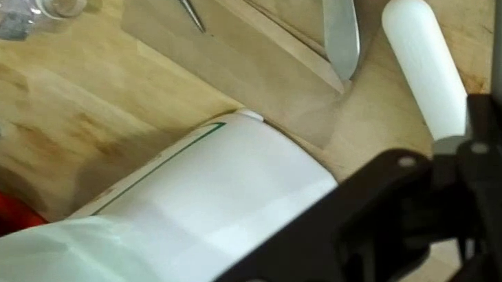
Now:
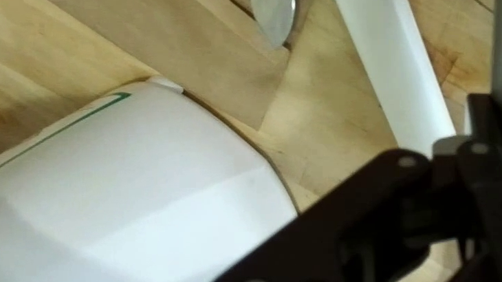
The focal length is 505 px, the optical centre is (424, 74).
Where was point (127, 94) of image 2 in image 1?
[223, 123]
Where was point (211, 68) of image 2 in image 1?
[288, 100]
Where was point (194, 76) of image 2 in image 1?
[273, 107]
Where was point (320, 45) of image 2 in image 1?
[376, 77]
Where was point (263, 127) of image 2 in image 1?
[327, 146]
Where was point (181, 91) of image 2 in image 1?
[262, 120]
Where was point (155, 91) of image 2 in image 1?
[243, 120]
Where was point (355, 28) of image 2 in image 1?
[405, 62]
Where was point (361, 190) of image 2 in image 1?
on the gripper
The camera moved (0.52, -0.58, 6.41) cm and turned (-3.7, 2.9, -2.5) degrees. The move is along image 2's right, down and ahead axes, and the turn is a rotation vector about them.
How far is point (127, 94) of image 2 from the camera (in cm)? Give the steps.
Same point in image 1: (223, 123)
Lens distortion: small
Without the rotation = (223, 123) rotated by (3.7, -2.9, 2.5) degrees = (192, 81)
Parallax in x = 192 − 127 = 65 px
Pixels from centre = 192 − 424 = -232 px
Depth = (focal length × move right − pixels from centre × move ahead) ÷ parallax = (505 × 0.52 − (-232) × 6.41) ÷ 65 = (262.6 − (-1487.12)) ÷ 65 = 1749.72 ÷ 65 = 26.9 cm
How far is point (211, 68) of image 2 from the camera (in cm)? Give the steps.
Same point in image 1: (288, 100)
Lens distortion: small
Without the rotation = (288, 100) rotated by (3.7, -2.9, 2.5) degrees = (260, 61)
Parallax in x = 260 − 211 = 49 px
Pixels from centre = 260 − 424 = -164 px
Depth = (focal length × move right − pixels from centre × move ahead) ÷ parallax = (505 × 0.52 − (-164) × 6.41) ÷ 49 = (262.6 − (-1051.24)) ÷ 49 = 1313.84 ÷ 49 = 26.8 cm
